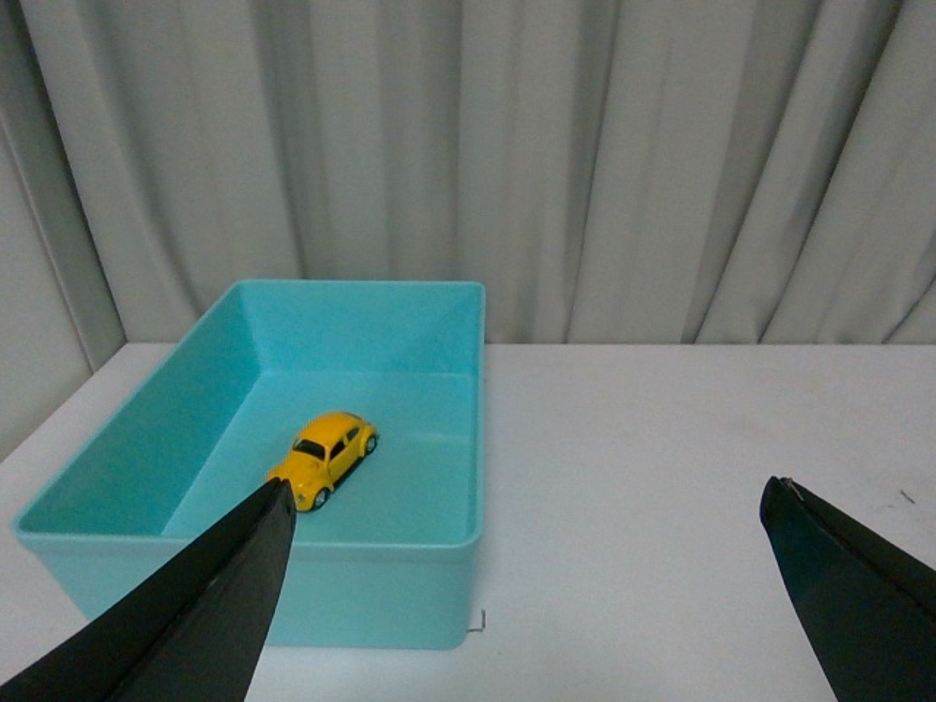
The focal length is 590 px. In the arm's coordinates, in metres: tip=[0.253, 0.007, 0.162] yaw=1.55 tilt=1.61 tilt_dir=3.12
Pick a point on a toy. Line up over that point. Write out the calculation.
Toy: at (337, 439)
Where the gripper would land: below the image
Offset right in the image ≈ -0.101 m
Offset up in the image ≈ 0.277 m
Image right, in the arm's axes = (cos(yaw), sin(yaw)) = (cos(1.55), sin(1.55)) = (0.021, 1.000)
Image up, in the arm's axes = (-sin(yaw), cos(yaw)) = (-1.000, 0.021)
Move = offset right × image right + offset up × image up = -0.101 × (0.021, 1.000) + 0.277 × (-1.000, 0.021) = (-0.279, -0.095) m
Target = tip + move = (0.253, 0.007) + (-0.279, -0.095) = (-0.026, -0.088) m
Length of the move = √((-0.279)² + (-0.095)²) = 0.295 m
Already lined up (within 0.02 m)? 0.295 ≥ 0.02, so no
